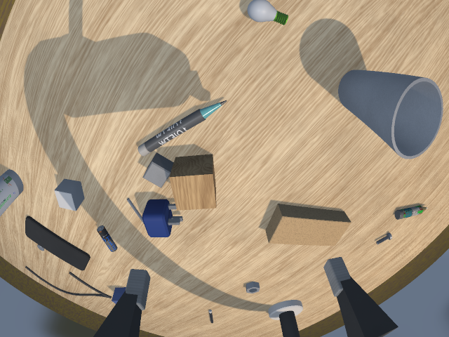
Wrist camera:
Which way should I jog the tool to line it up with the block near (193, 182), left or right?
Left.
Give the distance from the end effector fingertips to the plug.
Roughly 167 millimetres.
Say which of the box near (306, 226) and the block near (158, 170) is closer to the gripper's fingertips.
The block.
Measure how far the cup is from the gripper's fingertips.
Roughly 162 millimetres.
you're the gripper. is the bulb less than 500 millimetres from your fingertips? Answer yes or no.
Yes.
distance from camera to the driver bit?
Roughly 288 millimetres.
Check the distance from my fingertips to the marker near (177, 128).
Roughly 161 millimetres.
How much lateral travel brings the tool tip in line with the spot at pixel (170, 267)?
Left: 99 millimetres.
